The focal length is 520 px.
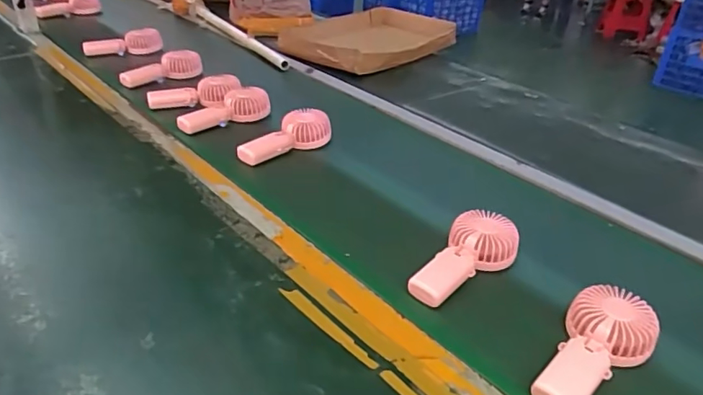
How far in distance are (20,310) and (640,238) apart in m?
0.79

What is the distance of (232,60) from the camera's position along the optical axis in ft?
4.67

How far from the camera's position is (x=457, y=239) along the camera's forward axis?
67.1 cm

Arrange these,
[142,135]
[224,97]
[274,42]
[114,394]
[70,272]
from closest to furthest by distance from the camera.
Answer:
[114,394] → [70,272] → [142,135] → [224,97] → [274,42]

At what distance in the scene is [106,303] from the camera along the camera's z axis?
0.57 metres

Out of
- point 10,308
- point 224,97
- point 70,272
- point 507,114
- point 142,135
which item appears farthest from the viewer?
point 507,114

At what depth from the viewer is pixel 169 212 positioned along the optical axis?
2.357ft

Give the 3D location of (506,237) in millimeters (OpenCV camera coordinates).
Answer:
(196, 51, 659)

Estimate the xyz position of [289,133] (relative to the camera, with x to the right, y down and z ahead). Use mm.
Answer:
(-107, -111, 903)

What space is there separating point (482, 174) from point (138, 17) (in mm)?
1353

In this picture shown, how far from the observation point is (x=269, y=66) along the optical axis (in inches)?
51.75

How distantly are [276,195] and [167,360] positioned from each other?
40.7cm

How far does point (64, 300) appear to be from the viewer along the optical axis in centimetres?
57.6

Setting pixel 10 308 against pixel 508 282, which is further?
pixel 508 282

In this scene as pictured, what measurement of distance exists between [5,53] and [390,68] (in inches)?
35.43

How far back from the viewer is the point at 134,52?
1248 mm

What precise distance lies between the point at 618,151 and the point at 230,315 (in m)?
0.84

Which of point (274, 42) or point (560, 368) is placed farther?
point (274, 42)

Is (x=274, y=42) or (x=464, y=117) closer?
(x=464, y=117)

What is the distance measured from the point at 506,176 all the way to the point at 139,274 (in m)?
0.60

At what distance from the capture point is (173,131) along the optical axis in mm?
955

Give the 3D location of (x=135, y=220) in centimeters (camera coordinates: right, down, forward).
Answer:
(-29.3, 3.1, 70.3)

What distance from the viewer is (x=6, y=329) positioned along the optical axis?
20.96 inches
